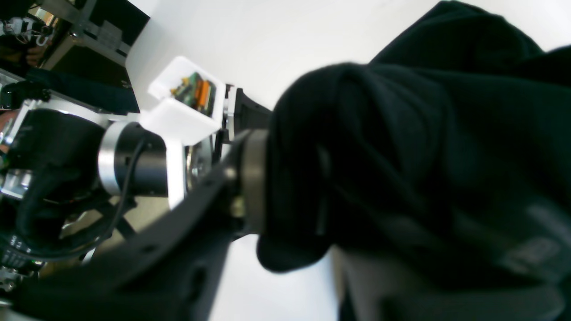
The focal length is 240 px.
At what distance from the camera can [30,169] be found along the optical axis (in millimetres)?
158

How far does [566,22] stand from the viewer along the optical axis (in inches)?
5.43

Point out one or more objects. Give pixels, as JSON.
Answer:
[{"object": "T-shirt", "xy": [401, 147]}]
